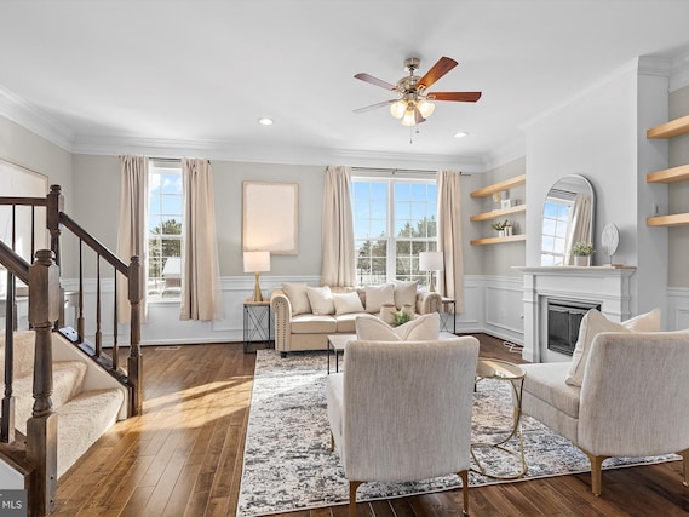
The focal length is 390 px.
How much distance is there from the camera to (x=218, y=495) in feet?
6.51

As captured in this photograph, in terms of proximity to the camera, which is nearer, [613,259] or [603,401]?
[603,401]

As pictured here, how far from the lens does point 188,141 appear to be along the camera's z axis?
549 cm

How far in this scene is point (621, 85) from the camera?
12.0 ft

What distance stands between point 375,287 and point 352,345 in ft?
12.8

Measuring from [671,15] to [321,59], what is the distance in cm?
252

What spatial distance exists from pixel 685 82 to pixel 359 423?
3999 millimetres

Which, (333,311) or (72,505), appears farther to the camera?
(333,311)

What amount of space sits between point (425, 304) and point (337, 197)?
204 cm

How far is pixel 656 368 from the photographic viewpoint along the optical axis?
6.42 ft

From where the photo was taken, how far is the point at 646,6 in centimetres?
272

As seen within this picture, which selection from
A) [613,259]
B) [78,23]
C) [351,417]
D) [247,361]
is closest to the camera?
[351,417]

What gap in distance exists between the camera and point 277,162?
5.87 metres

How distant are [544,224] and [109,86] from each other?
4813mm

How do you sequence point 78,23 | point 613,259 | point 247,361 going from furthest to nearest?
point 247,361
point 613,259
point 78,23

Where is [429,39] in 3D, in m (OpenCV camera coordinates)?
(0.64, -1.67, 3.03)

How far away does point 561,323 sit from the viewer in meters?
4.38

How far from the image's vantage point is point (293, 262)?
5933 mm

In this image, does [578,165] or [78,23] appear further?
[578,165]

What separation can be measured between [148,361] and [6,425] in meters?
3.07

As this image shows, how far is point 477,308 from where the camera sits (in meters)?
6.52

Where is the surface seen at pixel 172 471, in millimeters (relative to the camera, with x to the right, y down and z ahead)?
(-980, 1214, 2210)

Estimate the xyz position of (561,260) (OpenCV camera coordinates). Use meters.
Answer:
(2.33, 0.03, 4.33)
